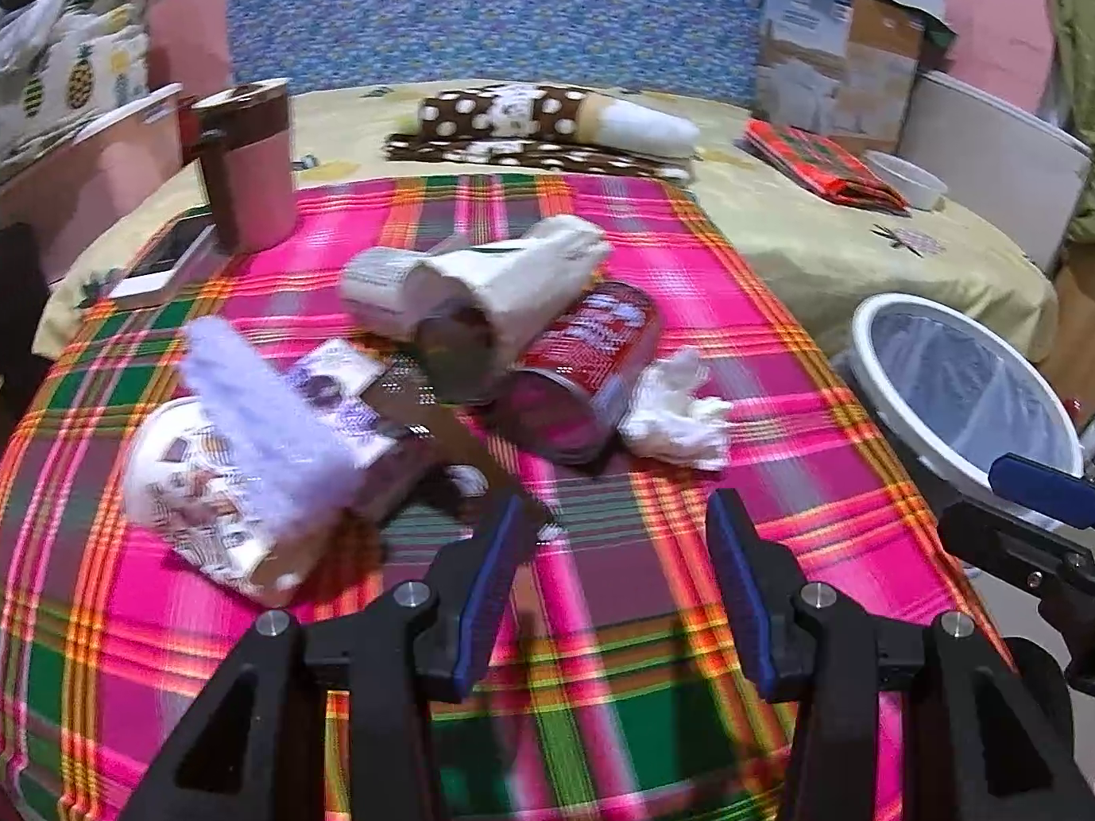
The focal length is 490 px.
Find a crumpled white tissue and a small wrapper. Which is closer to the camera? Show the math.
Crumpled white tissue: at (679, 416), depth ≈ 20.6 cm
Small wrapper: at (334, 376), depth ≈ 18.1 cm
Compare the depths: 18.1 < 20.6
Closer to the camera: small wrapper
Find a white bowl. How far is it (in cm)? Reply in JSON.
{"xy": [910, 181], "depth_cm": 93.6}
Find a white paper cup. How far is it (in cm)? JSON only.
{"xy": [501, 296], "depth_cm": 18.1}
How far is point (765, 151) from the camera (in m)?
0.924
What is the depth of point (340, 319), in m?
0.266
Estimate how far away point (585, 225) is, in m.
0.225
